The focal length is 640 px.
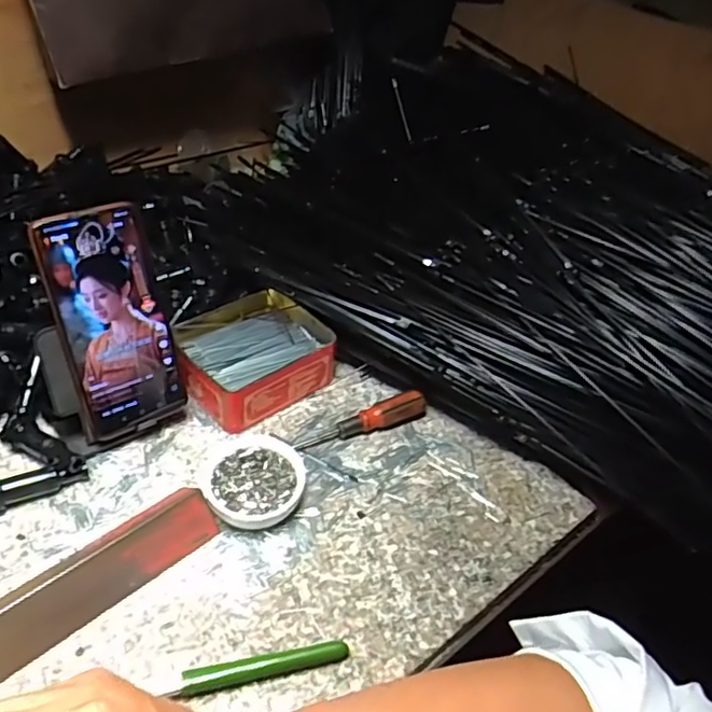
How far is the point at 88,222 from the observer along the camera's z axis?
0.452 m

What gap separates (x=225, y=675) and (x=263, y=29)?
1.853ft

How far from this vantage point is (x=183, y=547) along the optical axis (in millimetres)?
438

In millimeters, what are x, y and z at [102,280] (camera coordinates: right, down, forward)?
(-185, -55, 466)

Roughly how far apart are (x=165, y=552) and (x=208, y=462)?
0.091 meters

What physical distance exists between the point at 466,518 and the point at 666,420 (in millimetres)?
162

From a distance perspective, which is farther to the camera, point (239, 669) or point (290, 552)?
point (290, 552)

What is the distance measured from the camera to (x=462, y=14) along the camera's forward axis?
84.0 centimetres

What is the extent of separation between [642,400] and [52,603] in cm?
42.3

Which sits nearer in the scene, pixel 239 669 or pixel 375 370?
pixel 239 669

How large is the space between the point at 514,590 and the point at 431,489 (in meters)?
0.096

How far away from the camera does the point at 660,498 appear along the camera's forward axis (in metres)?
0.469

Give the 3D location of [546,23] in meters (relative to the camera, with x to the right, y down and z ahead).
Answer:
(0.224, -0.390, 0.753)

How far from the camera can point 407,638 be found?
420 mm

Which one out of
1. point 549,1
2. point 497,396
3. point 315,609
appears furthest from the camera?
point 549,1

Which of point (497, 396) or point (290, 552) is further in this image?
point (497, 396)

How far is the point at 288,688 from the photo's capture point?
389 millimetres

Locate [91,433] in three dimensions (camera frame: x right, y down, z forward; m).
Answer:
(-0.204, 0.060, 0.492)

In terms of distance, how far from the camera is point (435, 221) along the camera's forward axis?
0.589 meters

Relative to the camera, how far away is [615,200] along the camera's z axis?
21.51 inches

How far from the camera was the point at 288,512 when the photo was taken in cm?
46.8

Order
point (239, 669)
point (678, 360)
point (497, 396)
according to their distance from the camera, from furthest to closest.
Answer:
1. point (497, 396)
2. point (678, 360)
3. point (239, 669)

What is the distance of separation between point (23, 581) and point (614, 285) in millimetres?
481
